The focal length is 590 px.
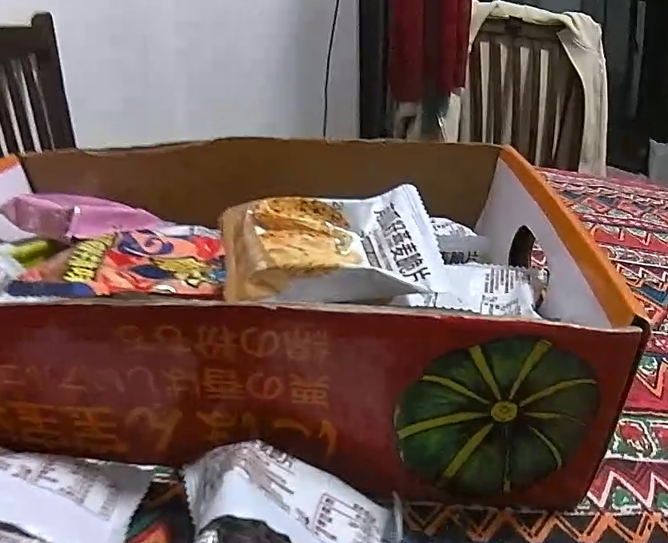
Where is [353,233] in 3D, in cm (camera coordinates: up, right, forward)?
(1.5, 0.8, 22.6)

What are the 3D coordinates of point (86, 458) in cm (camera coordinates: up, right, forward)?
(-6.0, -8.4, 18.1)

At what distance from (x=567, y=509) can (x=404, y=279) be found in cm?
9.3

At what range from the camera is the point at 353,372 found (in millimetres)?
155

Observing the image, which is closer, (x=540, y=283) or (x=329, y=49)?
(x=540, y=283)

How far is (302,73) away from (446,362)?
1.813m

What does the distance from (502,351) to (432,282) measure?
0.165 ft

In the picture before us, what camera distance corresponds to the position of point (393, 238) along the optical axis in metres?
0.216

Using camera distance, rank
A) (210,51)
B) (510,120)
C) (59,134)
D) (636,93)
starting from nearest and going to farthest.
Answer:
(59,134)
(510,120)
(210,51)
(636,93)

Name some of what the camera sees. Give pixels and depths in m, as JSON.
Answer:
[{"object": "snacks", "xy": [302, 245], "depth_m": 0.205}]

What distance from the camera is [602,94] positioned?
1433 mm

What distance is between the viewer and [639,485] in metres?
0.184

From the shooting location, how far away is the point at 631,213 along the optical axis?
0.483 m

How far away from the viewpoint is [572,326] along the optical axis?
14.5cm

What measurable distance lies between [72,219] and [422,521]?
0.234 metres

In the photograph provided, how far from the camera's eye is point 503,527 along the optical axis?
16.8 centimetres

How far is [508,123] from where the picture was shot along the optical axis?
1506mm

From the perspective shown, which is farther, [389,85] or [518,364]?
[389,85]
